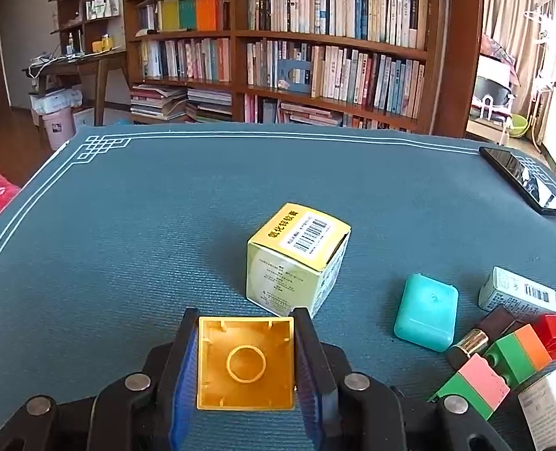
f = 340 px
Question: Let me check the distance from the yellow-and-orange toy block @ column 246, row 371 to point column 272, row 128. Use cm.
Answer: Straight line: 39.4cm.

Question: The yellow-and-orange toy block @ column 246, row 371 and point column 226, row 197: which is further from the camera?
Answer: Looks like point column 226, row 197.

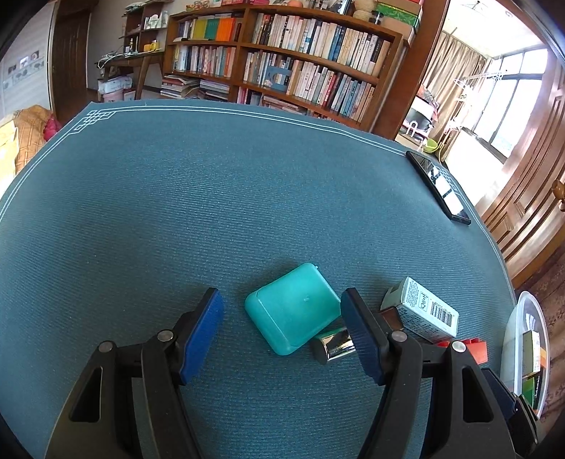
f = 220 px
Question: Let me check the distance from the teal plastic case @ column 293, row 308 to the teal table mat @ column 212, row 193. Use cm.
Answer: Straight line: 11.3cm.

Question: The teal table mat @ column 212, row 193 and the teal plastic case @ column 293, row 308: which is further from the camera?
Answer: Looks like the teal table mat.

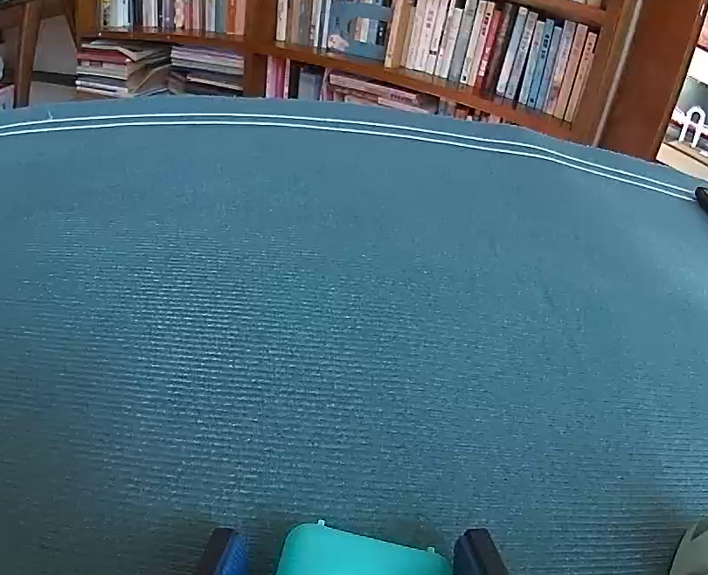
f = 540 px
Question: Let me check the distance from point column 531, row 434 to point column 668, row 41. Use cm.
Answer: Straight line: 115.9cm.

Question: Point column 626, row 237 and point column 531, row 434: which is further from the camera?
Answer: Looks like point column 626, row 237.

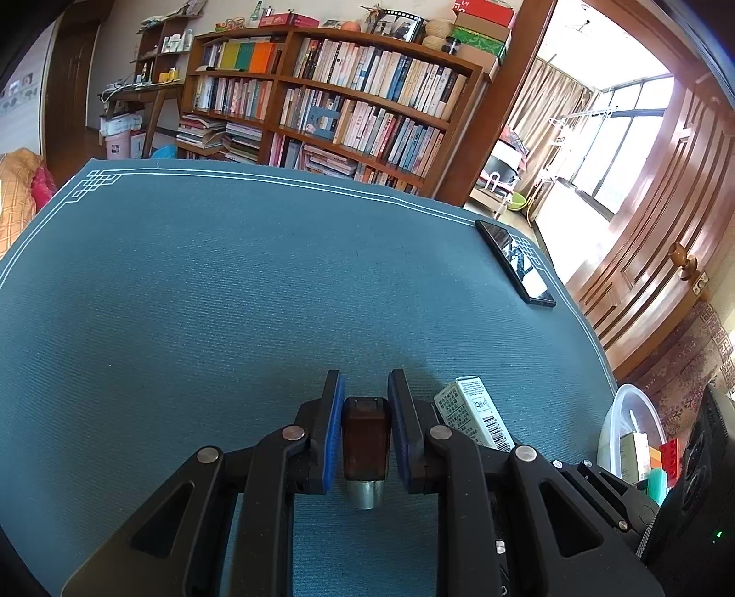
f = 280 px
Question: Let me check the distance from point column 493, row 339 to the brown bottle @ column 365, row 443. Use cm.
Answer: Straight line: 17.8cm.

Question: The brown bottle @ column 365, row 443 and point column 493, row 339: which is further from the camera?
Answer: Looks like point column 493, row 339.

